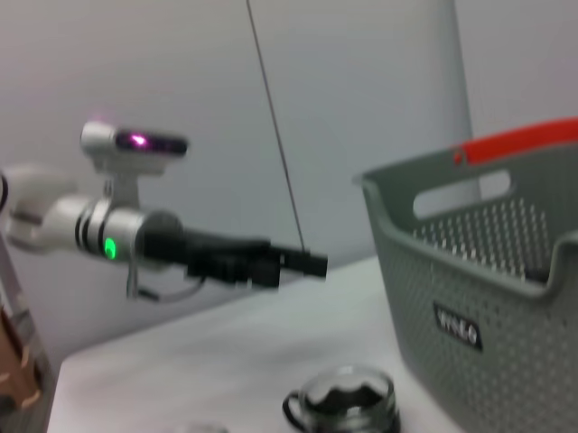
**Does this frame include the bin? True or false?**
True

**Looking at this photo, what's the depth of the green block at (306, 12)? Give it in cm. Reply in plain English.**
No green block in view, so I can't say.

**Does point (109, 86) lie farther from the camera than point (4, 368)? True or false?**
False

